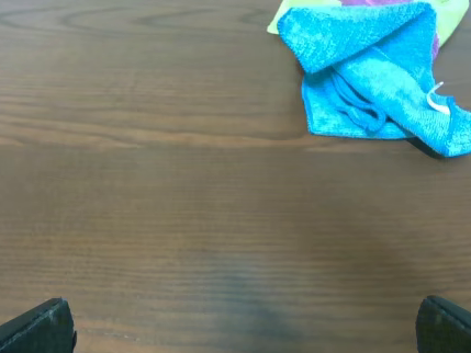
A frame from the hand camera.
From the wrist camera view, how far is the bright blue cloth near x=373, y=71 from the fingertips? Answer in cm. 30.0cm, roughly.
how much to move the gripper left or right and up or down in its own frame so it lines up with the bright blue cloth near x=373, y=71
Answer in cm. Move 12.1cm right and 4.0cm up.
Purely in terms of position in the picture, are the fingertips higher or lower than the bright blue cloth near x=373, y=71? The fingertips are lower in the picture.
